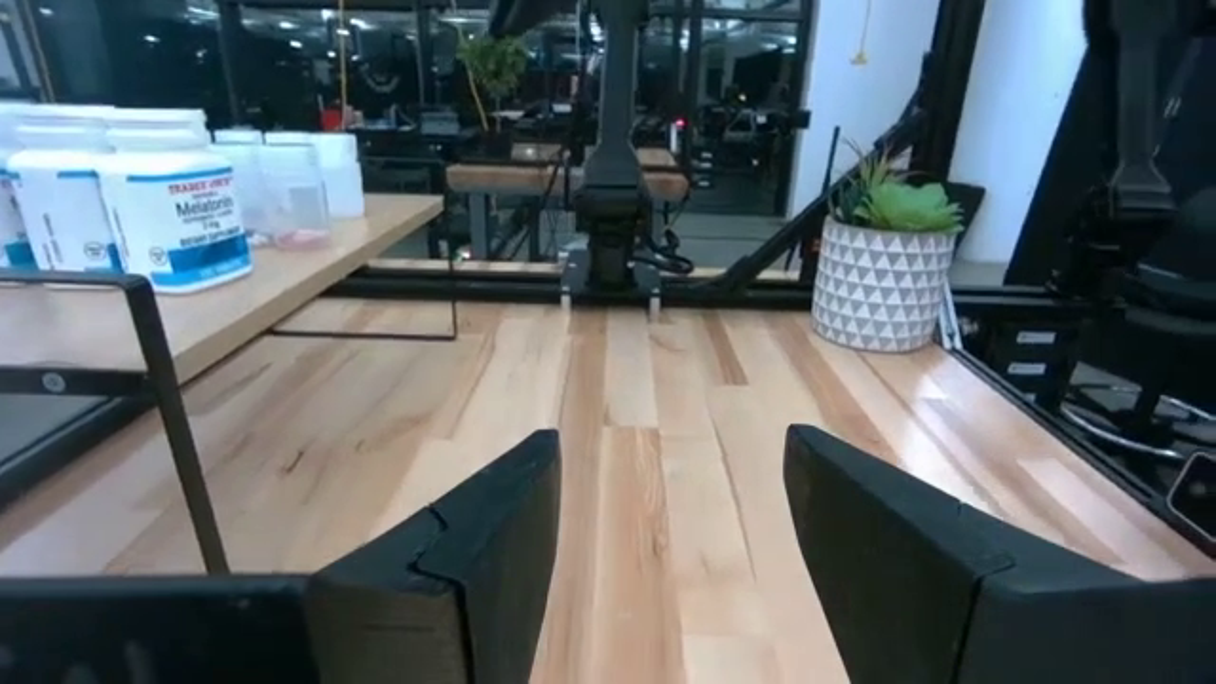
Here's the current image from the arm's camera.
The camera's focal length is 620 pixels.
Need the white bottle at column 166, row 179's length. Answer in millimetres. ~75 mm.
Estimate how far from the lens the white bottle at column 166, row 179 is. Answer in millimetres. ~277 mm.
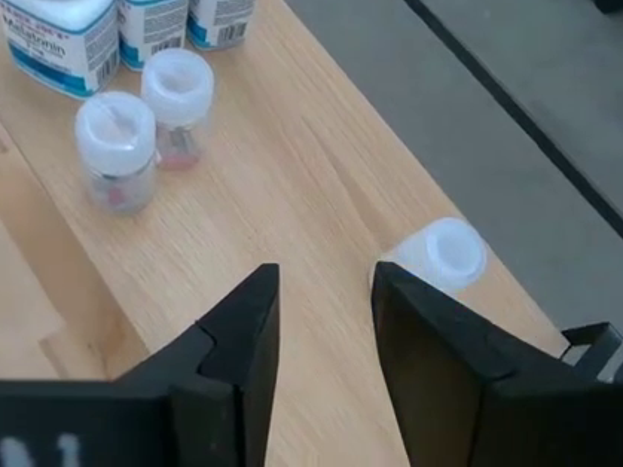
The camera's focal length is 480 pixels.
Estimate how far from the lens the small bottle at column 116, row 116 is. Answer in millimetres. ~205 mm.
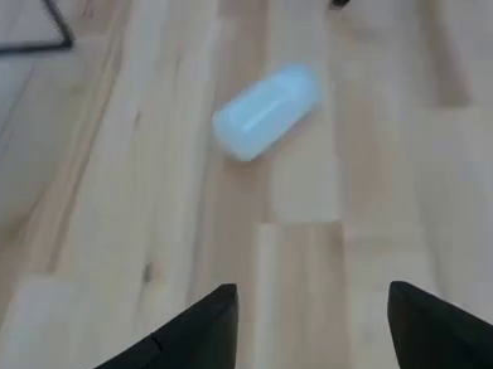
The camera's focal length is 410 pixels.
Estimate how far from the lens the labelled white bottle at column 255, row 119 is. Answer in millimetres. ~228 mm.
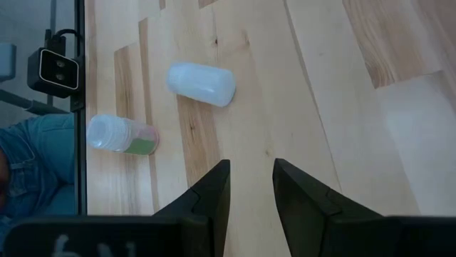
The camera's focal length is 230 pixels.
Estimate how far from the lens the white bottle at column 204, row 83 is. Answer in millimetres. ~204 mm.
